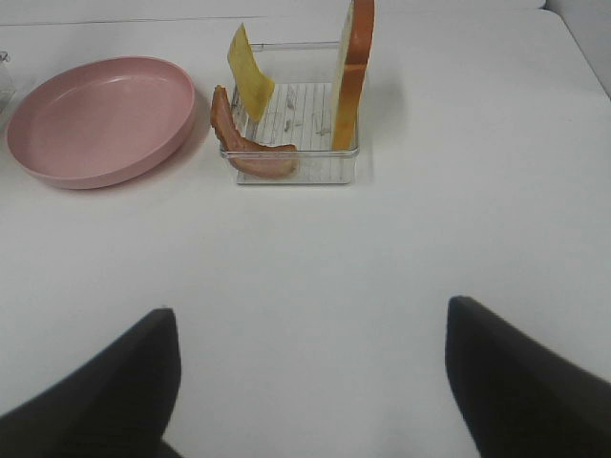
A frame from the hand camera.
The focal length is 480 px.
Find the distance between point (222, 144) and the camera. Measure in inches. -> About 17.7in
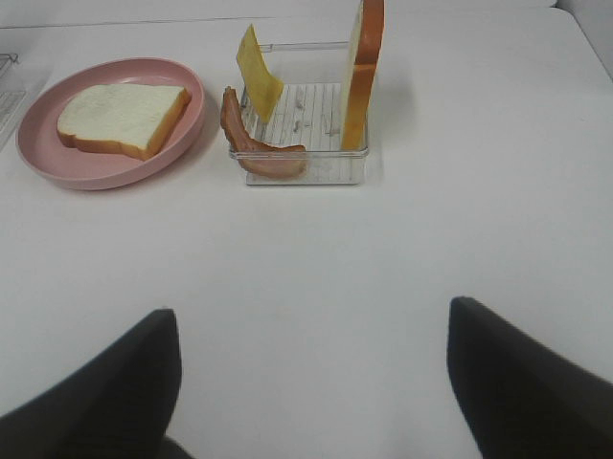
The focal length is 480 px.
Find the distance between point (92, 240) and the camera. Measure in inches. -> About 17.7in
